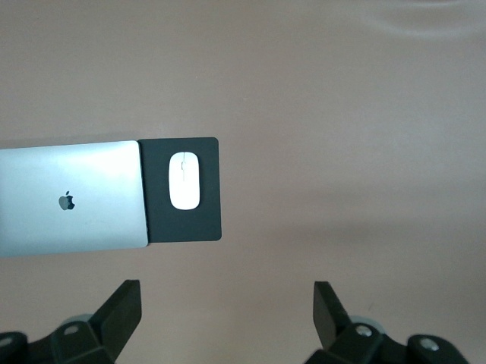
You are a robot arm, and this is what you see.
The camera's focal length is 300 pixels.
1. Check whether the white mouse sits less than 21 cm away from the jaw tips. (Y/N)
N
